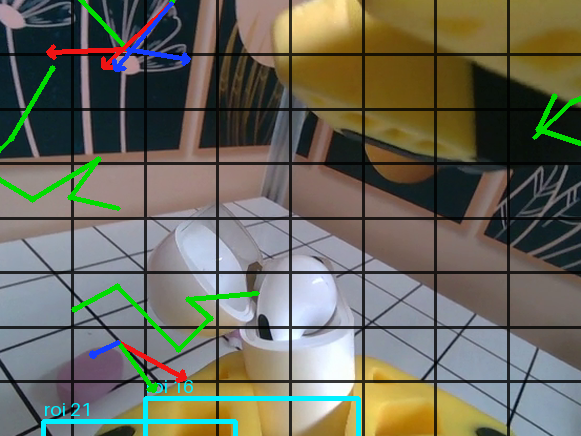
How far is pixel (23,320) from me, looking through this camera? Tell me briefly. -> Measured from the camera, pixel (23,320) is 428 millimetres away.
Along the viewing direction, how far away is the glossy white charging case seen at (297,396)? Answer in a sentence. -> In camera coordinates, the glossy white charging case seen at (297,396) has a depth of 69 millimetres.
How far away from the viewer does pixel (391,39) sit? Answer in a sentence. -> The estimated depth of pixel (391,39) from the camera is 103 millimetres.
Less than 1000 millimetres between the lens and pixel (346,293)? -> yes
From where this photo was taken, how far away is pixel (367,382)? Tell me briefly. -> The z-distance from the camera to pixel (367,382) is 76 millimetres.
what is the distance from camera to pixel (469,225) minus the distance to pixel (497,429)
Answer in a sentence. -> Along the optical axis, pixel (469,225) is offset behind pixel (497,429) by 678 millimetres.
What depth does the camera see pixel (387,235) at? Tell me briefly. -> Pixel (387,235) has a depth from the camera of 835 millimetres.
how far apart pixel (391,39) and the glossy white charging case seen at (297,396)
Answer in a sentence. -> Measured in 3D, the distance from pixel (391,39) to the glossy white charging case seen at (297,396) is 85 millimetres.
